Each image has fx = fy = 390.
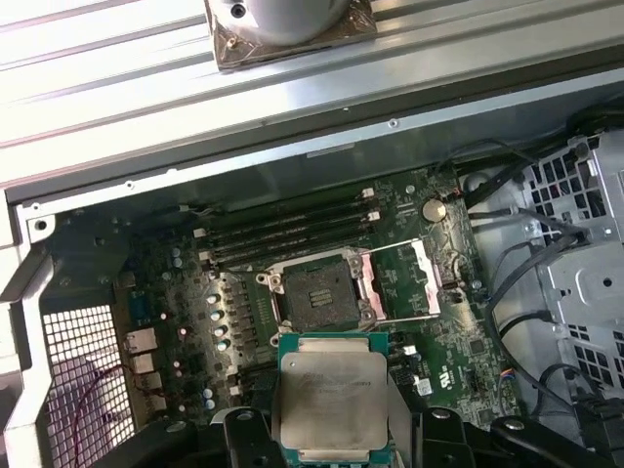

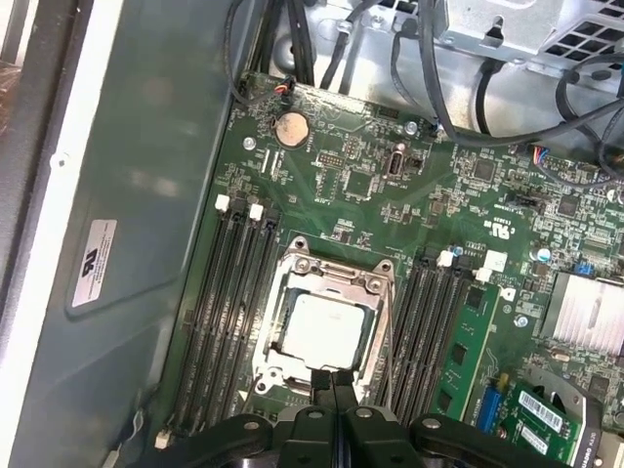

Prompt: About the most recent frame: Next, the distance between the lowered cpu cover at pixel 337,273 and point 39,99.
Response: 17.6 cm

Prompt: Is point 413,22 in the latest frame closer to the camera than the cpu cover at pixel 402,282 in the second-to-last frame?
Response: Yes

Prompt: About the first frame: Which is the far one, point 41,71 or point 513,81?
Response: Point 41,71

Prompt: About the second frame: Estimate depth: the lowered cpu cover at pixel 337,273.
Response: 23.7 cm

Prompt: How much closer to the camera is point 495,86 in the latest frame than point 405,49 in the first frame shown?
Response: 12.4 cm

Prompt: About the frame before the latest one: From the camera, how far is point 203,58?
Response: 38.5 cm

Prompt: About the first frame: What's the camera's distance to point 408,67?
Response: 37.4 cm

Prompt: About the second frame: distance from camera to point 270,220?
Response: 22.5 cm

